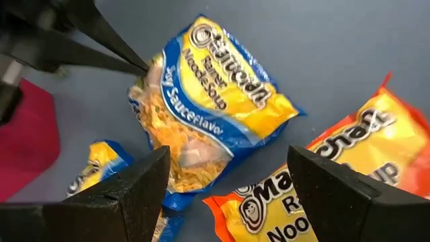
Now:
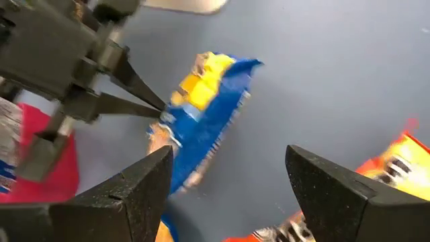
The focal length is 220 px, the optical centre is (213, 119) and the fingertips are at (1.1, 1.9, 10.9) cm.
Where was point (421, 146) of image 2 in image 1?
[397, 99]
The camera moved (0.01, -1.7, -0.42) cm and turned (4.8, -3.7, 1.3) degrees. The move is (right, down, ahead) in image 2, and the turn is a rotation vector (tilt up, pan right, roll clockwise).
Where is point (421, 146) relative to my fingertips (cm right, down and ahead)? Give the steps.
Same point in image 1: (397, 99)
Lens distortion: small
Without the rotation = (397, 99) rotated by (-4.8, 3.7, -1.3) degrees = (421, 112)
Parallax in y = 112 - 146 = -34 px
Pixels from centre = 112 - 119 = -7 px
Depth = (focal length · move down - pixels from centre · move ahead) / parallax = (220 · (-1.7) - (-7) · (-0.42)) / (-34) = (-374 - 2.94) / (-34) = -376.94 / (-34) = 11.1 cm
Right of the camera = (x - centre x) · depth / focal length = (421 - 213) · 11.1 / 220 = 10.5 cm
Down from the camera = (y - centre y) · depth / focal length = (146 - 119) · 11.1 / 220 = 1.4 cm
Offset = (right, down, depth) - fingertips = (10.5, 1.4, 11.1) - (1.1, 1.9, 10.9) = (9.4, -0.5, 0.2) cm
Is that point where the fingertips would close? no
